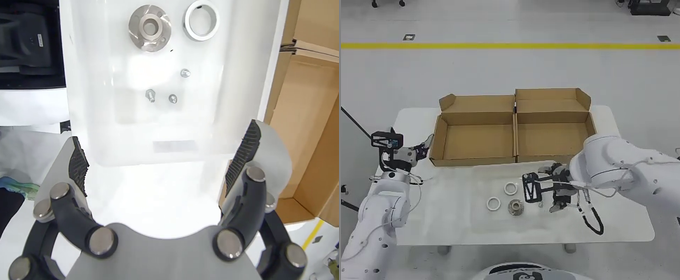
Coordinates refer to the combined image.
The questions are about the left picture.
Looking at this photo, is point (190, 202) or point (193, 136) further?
point (190, 202)

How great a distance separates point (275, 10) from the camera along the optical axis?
156mm

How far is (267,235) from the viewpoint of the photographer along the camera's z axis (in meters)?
0.08

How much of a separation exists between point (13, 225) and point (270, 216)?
1718 millimetres

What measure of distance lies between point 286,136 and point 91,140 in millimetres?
353

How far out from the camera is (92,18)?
199mm

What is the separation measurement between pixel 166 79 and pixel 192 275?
9.29 inches

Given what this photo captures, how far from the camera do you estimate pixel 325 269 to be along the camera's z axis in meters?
2.49

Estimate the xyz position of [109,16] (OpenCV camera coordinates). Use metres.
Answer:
(-0.080, -0.159, 0.201)

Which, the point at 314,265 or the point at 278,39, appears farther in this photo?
the point at 314,265

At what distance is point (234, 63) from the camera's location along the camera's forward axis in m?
0.25

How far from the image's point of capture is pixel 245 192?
78mm

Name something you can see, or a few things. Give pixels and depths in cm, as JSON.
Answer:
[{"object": "white table", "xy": [153, 200], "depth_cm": 35.7}, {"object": "flanged hub", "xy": [149, 28], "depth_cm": 19.8}]

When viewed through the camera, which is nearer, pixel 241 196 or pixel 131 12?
pixel 241 196

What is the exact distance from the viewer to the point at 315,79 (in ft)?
0.95

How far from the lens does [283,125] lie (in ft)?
1.05

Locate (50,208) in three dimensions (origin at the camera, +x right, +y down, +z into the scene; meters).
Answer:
(-0.055, 0.032, 0.078)

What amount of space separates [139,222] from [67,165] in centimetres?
33.2
